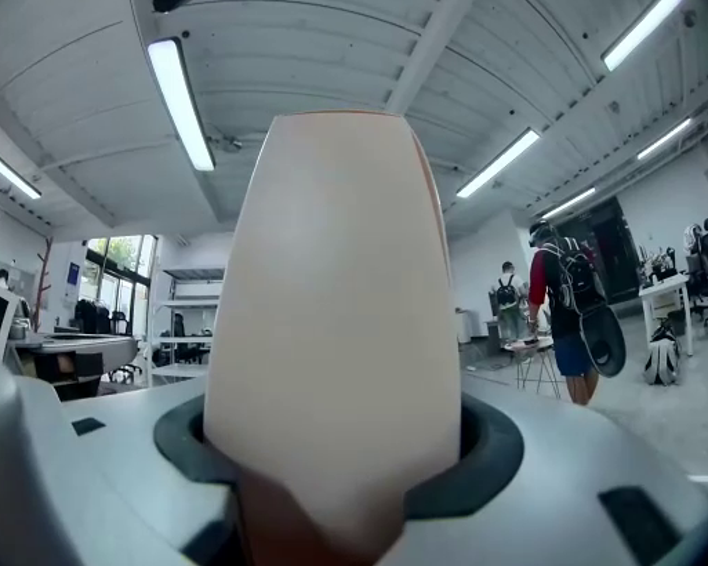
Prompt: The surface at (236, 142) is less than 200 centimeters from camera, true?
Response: Yes

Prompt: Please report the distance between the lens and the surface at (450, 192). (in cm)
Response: 304.1 centimeters

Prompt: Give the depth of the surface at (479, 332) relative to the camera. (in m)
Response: 4.250 meters

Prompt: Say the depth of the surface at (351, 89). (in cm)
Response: 131.6 centimeters

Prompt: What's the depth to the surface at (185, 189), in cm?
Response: 204.9 centimeters

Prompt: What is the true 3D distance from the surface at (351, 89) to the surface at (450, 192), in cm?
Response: 233.7 centimeters

